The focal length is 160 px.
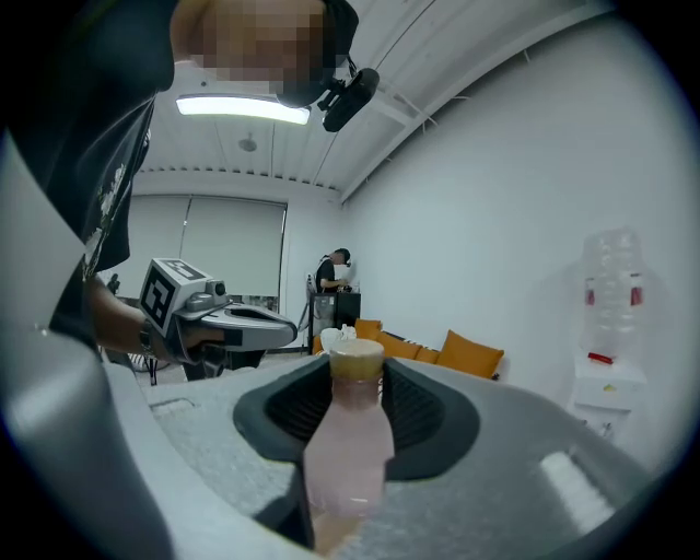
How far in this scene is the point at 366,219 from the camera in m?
2.456

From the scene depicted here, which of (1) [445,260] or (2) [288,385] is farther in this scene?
(1) [445,260]

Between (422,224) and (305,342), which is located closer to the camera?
(422,224)

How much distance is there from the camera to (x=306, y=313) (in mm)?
2267

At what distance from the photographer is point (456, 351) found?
3.194 ft

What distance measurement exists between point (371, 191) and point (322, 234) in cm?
122.0

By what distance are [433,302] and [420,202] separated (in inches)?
38.51

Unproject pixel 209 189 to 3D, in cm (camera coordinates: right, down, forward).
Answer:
(-252.0, -153.1, 211.8)

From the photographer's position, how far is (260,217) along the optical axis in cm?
272.7

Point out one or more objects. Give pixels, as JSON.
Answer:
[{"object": "pale pink bottle", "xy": [347, 444]}]

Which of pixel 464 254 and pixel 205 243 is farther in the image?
pixel 205 243

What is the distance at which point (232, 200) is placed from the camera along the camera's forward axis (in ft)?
8.112

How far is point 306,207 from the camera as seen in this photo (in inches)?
115.49

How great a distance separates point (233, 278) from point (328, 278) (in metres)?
1.778

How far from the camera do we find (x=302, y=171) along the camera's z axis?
246.3 cm

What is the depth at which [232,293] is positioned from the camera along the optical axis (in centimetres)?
251.3

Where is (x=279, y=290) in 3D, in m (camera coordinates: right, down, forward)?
(-1.334, 0.228, 2.790)

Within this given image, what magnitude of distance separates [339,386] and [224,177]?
360.5cm
